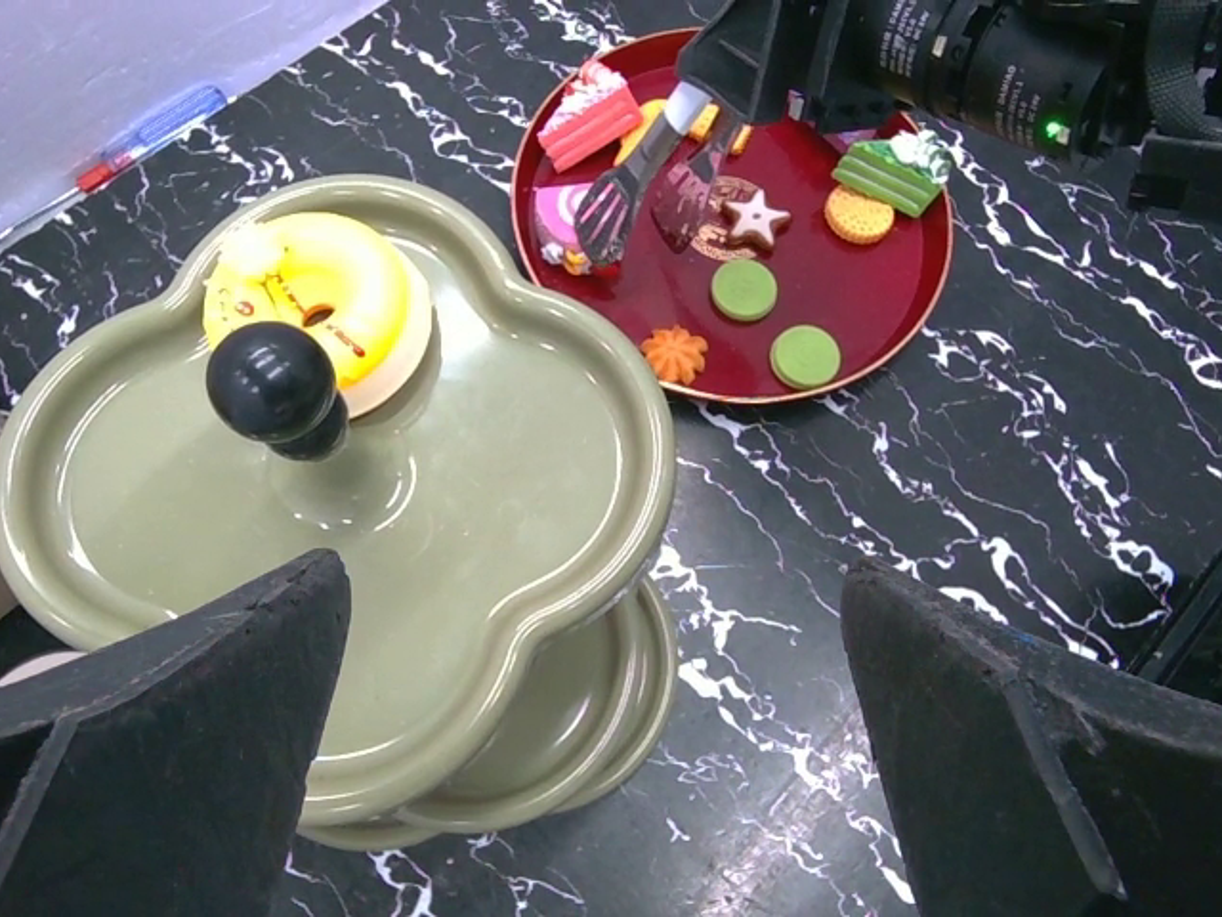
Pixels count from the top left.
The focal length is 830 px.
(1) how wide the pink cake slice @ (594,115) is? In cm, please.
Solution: 4.5
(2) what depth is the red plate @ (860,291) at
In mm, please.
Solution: 567
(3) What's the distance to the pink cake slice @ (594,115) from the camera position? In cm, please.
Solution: 56.3
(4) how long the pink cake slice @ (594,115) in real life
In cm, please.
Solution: 7.0
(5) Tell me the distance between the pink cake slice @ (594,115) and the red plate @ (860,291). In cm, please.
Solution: 21.8
